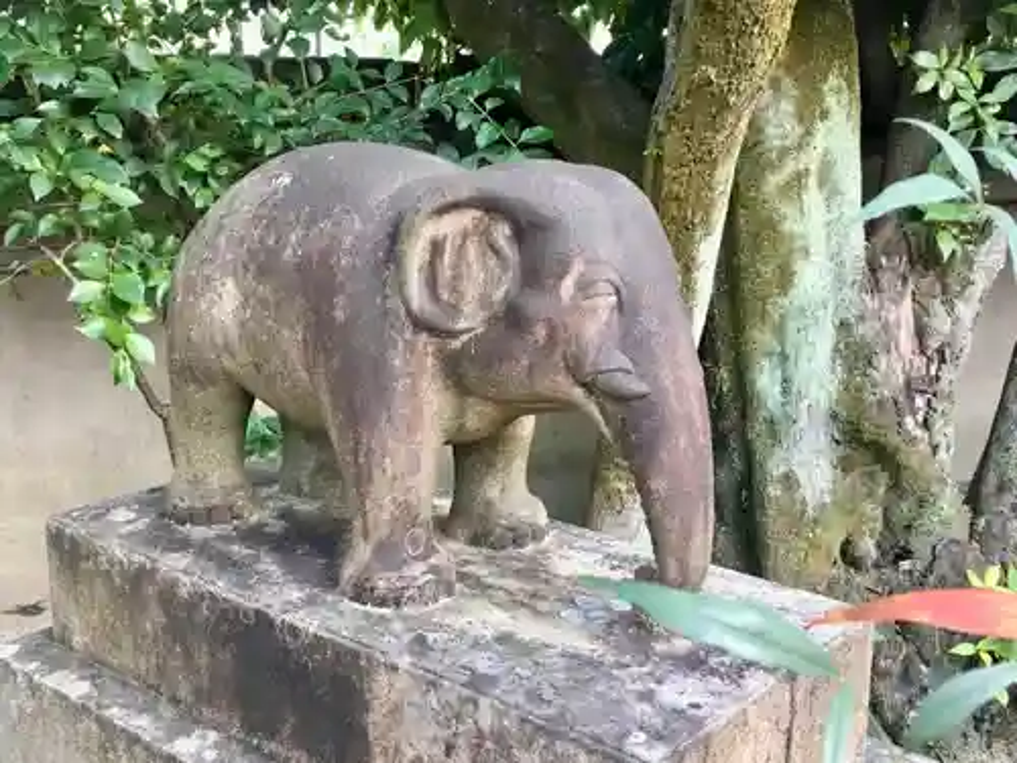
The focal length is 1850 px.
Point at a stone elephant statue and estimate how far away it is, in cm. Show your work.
Pixel: (432, 355)
Edge pixels: (167, 322), (700, 383)
Size in pixels = sqrt((700 - 167)**2 + (383 - 322)**2) = 536 px
Physical size ~ 80.0 cm
Depth = focal length * physical size / size in pixels = 1850 * 80.0 / 536 = 276.1 cm
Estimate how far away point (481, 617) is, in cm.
279.1
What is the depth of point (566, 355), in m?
2.655
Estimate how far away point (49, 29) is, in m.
3.834
